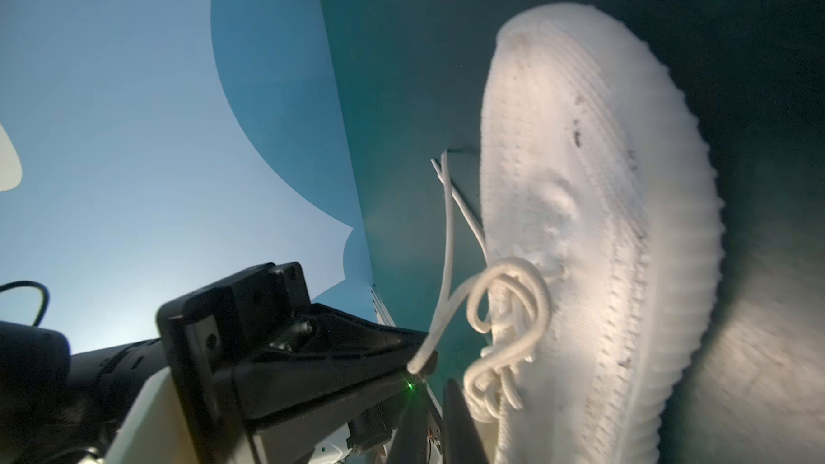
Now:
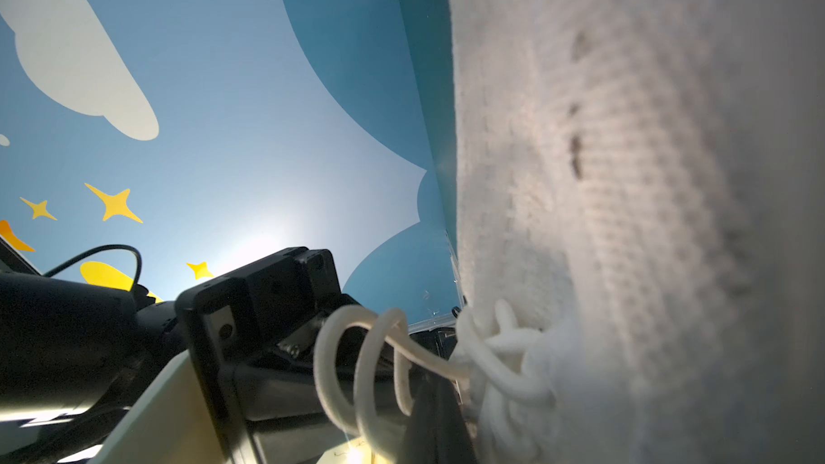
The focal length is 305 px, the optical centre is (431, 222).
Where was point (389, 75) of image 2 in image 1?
[321, 141]
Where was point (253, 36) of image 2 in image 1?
[175, 93]
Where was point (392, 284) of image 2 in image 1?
hidden
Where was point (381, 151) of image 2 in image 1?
[309, 210]
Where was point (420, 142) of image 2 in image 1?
[348, 202]
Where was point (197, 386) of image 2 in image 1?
moved
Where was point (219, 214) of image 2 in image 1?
[93, 285]
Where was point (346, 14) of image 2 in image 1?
[281, 86]
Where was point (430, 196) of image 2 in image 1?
[357, 254]
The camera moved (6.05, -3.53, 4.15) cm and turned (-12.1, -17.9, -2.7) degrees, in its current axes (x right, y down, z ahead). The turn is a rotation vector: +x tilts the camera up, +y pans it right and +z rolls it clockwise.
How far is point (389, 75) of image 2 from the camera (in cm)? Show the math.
Same point in image 1: (321, 141)
Lens distortion: small, but non-square pixels can throw off triangulation
Depth ≈ 59.1 cm
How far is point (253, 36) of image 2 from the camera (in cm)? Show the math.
Same point in image 1: (175, 93)
Lens distortion: small, but non-square pixels can throw off triangulation
Depth ≈ 54.4 cm
